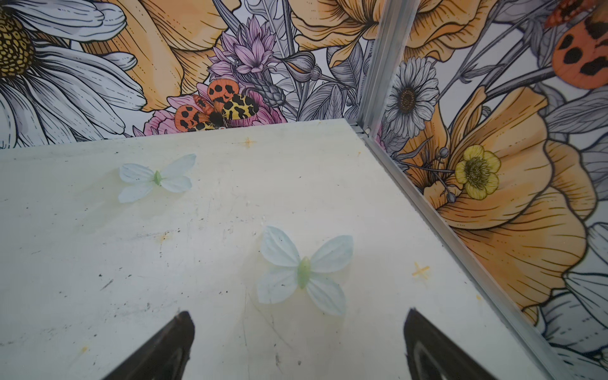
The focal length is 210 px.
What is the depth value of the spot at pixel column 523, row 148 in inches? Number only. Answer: 8.8
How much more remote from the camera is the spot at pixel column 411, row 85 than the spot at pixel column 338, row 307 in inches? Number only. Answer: 6.1
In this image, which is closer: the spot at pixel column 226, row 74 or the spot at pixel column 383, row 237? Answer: spot at pixel column 383, row 237
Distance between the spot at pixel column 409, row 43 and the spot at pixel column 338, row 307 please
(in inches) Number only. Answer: 15.3
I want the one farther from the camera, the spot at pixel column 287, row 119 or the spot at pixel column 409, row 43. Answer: spot at pixel column 287, row 119
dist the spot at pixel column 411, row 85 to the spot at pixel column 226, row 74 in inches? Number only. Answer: 12.2
